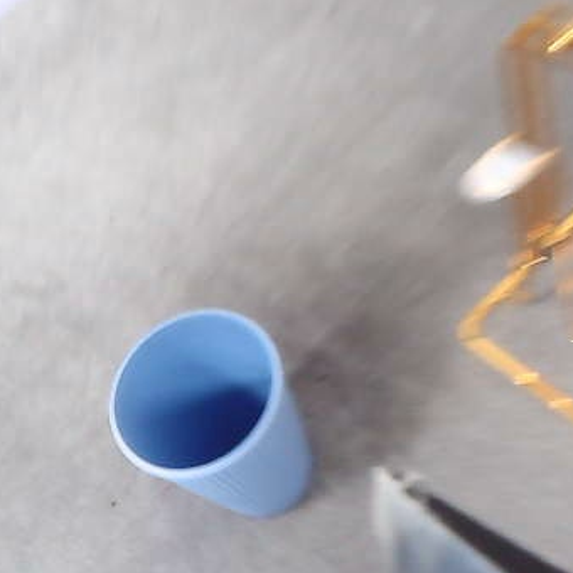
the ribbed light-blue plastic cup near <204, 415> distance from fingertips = 11.0in
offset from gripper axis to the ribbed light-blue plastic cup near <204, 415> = 0.3in right and 4.5in down
